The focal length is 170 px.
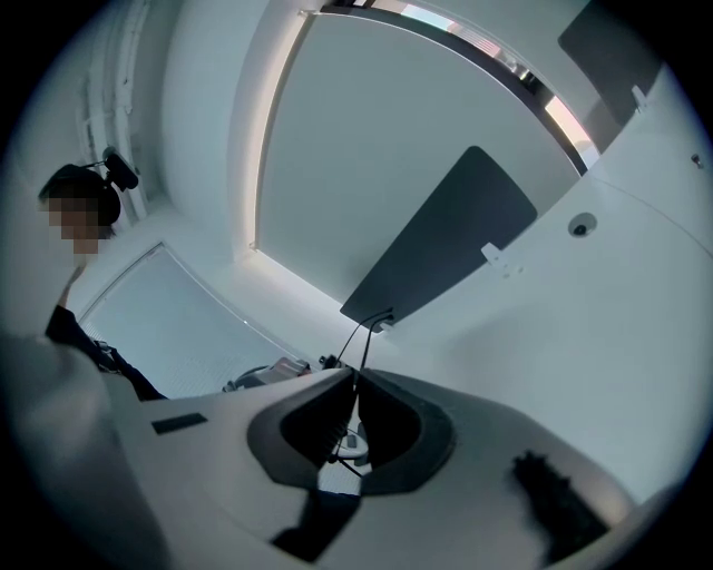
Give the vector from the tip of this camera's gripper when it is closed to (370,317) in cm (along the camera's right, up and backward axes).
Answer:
(6.3, -9.3, -66.3)

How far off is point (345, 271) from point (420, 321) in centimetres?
40.7

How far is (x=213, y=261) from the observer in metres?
0.804

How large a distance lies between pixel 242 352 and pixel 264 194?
768 millimetres

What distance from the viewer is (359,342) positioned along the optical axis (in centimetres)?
92.5

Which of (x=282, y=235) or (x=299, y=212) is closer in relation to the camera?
(x=299, y=212)

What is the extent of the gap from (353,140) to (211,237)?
979mm

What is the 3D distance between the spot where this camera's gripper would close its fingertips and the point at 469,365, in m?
0.353

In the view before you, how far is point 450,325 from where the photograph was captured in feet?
1.453

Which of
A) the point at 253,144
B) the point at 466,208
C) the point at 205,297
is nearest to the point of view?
the point at 466,208

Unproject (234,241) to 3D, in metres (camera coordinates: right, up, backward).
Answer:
(-0.659, 0.243, -0.760)

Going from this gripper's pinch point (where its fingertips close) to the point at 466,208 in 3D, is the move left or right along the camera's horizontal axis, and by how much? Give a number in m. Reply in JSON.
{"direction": "right", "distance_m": 0.274}

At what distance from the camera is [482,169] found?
28.1 centimetres

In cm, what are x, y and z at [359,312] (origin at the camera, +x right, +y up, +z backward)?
(0.4, -12.0, -77.1)

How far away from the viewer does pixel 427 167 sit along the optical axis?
1.370 ft

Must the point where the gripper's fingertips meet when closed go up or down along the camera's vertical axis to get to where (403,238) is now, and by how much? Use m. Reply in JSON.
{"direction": "up", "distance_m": 0.193}

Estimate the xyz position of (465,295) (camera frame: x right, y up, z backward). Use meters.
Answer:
(0.315, -0.027, -0.448)

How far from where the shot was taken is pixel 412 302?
24.38 inches

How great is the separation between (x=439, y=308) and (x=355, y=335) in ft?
1.778

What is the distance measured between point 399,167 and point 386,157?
0.052 m

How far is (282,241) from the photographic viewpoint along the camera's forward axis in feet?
2.675

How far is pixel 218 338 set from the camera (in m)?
0.675

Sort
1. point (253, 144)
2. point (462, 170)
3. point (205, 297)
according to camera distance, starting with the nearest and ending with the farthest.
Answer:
point (462, 170)
point (253, 144)
point (205, 297)

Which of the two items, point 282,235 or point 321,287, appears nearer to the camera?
point 282,235

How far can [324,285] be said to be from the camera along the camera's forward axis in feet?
3.015

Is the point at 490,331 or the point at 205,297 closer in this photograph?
the point at 490,331

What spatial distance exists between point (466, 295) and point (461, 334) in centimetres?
12.3
